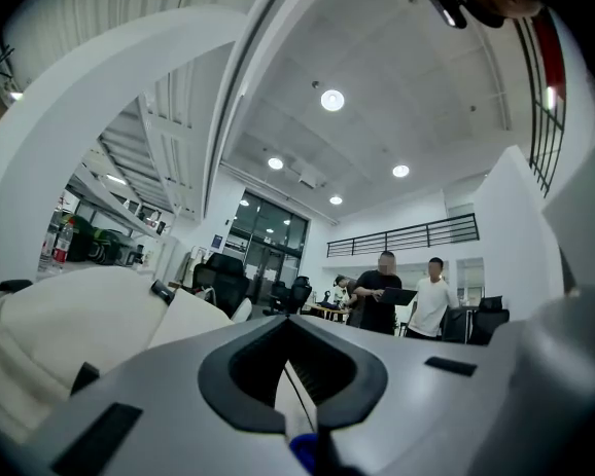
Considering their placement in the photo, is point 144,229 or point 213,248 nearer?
point 144,229

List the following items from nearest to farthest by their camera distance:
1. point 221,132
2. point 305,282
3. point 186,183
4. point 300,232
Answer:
point 221,132, point 305,282, point 186,183, point 300,232

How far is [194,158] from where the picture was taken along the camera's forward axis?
6.093 feet

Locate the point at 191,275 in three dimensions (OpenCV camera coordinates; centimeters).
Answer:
(-349.4, 124.0, 442.3)

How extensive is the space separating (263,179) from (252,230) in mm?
2214

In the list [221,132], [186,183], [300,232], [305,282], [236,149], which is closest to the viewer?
[221,132]

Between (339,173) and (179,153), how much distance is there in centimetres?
565.8

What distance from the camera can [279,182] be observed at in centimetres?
651.0

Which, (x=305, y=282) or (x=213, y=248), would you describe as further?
(x=213, y=248)

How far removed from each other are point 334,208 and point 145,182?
7736 mm

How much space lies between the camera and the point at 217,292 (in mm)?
1198

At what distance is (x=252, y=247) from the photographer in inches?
240.71

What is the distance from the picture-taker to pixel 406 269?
4.99 m

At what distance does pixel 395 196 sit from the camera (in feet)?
19.48

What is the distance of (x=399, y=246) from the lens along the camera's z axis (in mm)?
4993

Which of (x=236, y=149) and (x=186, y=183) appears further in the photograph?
(x=236, y=149)

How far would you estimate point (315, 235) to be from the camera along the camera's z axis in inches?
300.61

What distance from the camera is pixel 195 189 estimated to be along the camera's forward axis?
270.2 cm

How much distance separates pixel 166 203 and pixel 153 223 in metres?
0.41

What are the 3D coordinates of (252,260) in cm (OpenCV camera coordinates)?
(-179.2, 91.1, 601.3)

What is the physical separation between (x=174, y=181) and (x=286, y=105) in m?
3.95

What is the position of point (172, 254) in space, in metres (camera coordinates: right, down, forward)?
(-4.088, 0.537, 4.173)

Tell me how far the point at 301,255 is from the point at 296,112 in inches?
226.35
